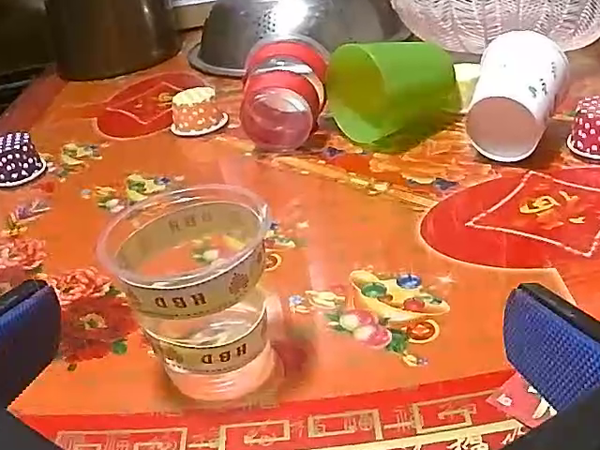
A scanner reads this picture one horizontal line at a time, beginning with the bottom line. Which of the brown pitcher or the green plastic cup seen at x=388, y=90 does it reach first?
Answer:
the green plastic cup
With a barrier placed midway between the brown pitcher and the green plastic cup seen at x=388, y=90, which side of it in the image, left or right, would the arm reach to grab the brown pitcher?
Answer:
left
If a printer prints this photo starting from its top edge, which of the brown pitcher or the green plastic cup seen at x=388, y=90 gets printed first?
Answer:
the brown pitcher
If we keep only the pixel columns to the right of the white paper cup seen at x=524, y=68's center, is the brown pitcher's center kept?
Answer:
no
Suppose both were swapped for identical balls at the same spots. Which ball would appear tinier, the brown pitcher or the white paper cup seen at x=524, y=68?
Answer:
the brown pitcher
Where, left or right, would the white paper cup seen at x=524, y=68 be in a top-bottom flipped copy of the picture?
Answer:
right
